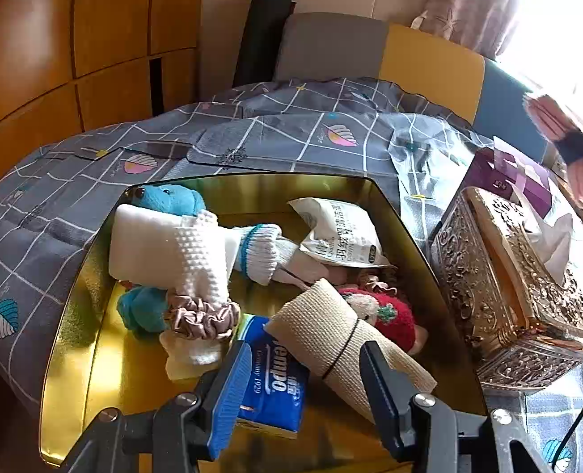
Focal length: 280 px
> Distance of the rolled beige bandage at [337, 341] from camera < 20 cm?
yes
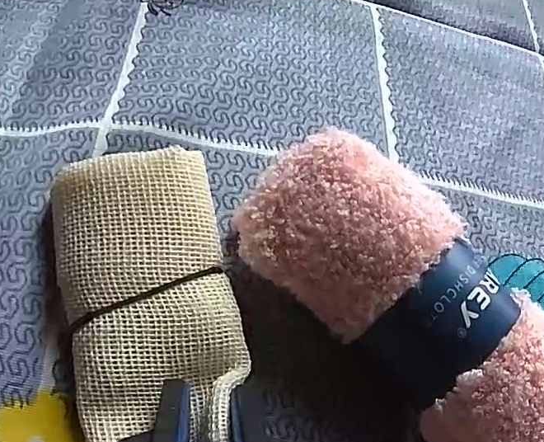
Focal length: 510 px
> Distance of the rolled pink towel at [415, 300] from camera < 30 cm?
yes
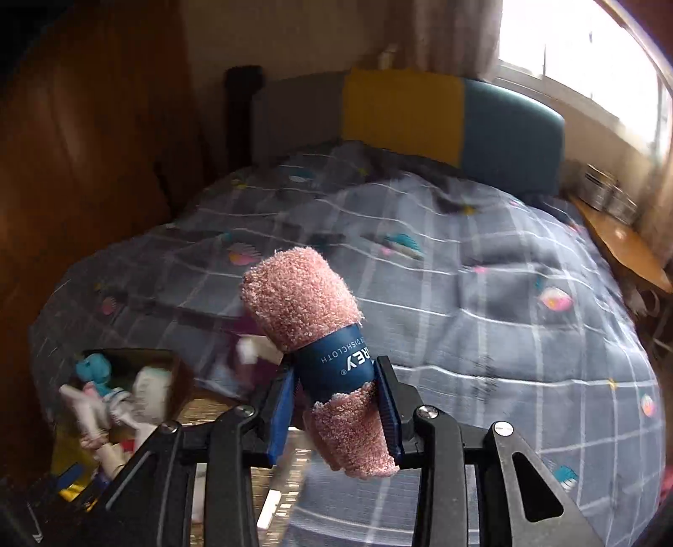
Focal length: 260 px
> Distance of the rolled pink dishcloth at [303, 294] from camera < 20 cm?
yes
